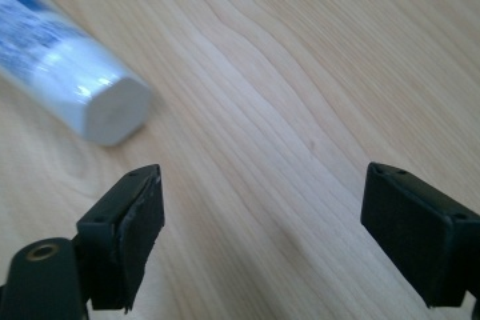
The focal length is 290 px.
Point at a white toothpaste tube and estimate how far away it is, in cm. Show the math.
Position in the image: (18, 34)
Edges: (26, 92), (76, 26)
Apparent span = √((76 − 26)² + (92 − 26)²) = 83 px
Physical span ≈ 3.6 cm
Distance from the camera = focal length × physical span / apparent span = 290 × 3.6 / 83 = 12.6 cm
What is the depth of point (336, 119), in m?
0.16
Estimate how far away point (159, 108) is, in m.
0.16
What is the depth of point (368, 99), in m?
0.17
